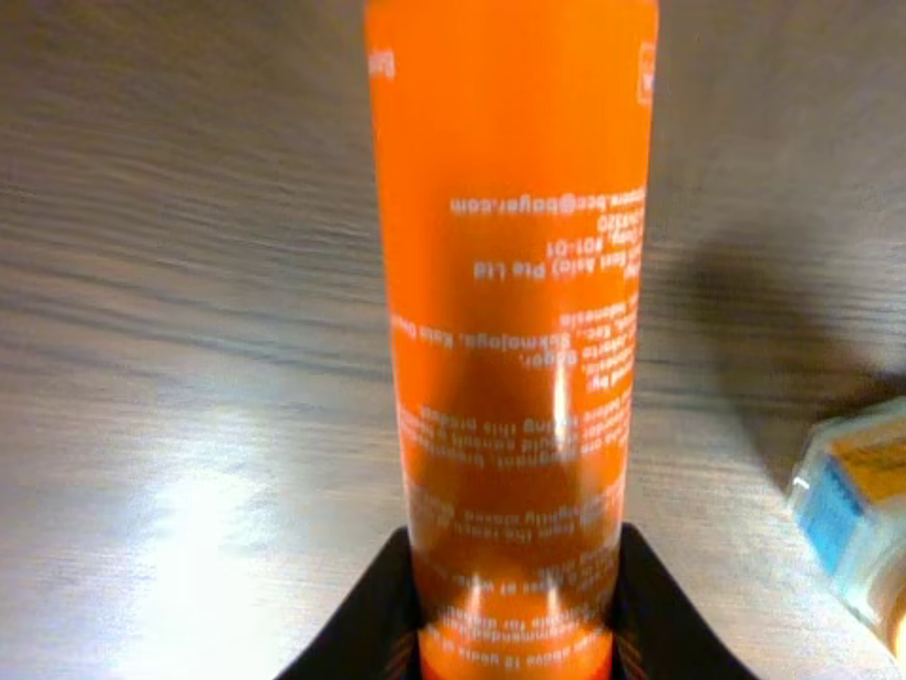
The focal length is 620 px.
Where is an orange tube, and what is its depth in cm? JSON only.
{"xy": [510, 82], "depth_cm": 5.3}
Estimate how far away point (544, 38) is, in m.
0.052
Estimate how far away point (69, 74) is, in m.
0.118
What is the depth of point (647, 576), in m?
0.076
